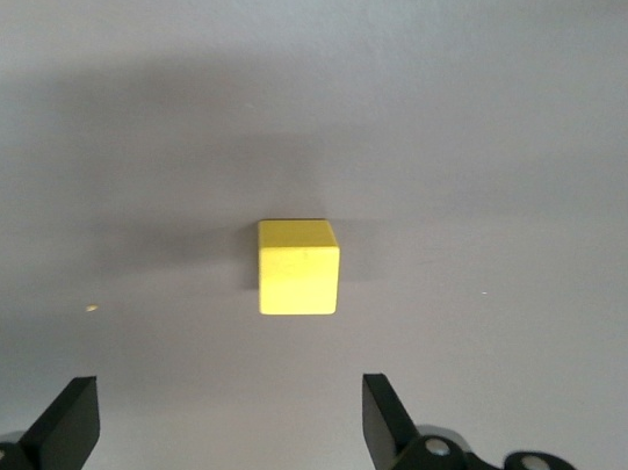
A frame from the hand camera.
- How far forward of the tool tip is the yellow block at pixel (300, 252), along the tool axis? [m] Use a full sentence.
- For the fingertips to be even with the yellow block at pixel (300, 252), the arm must advance 0.120 m.
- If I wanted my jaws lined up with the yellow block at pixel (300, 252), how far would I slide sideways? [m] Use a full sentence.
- The off-center distance of the yellow block at pixel (300, 252) from the gripper centerline is 0.036 m to the right.
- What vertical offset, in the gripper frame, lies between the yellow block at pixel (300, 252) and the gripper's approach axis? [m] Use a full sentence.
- In tool coordinates, the vertical delta from the gripper's pointing axis to the yellow block at pixel (300, 252) is 0.026 m up.
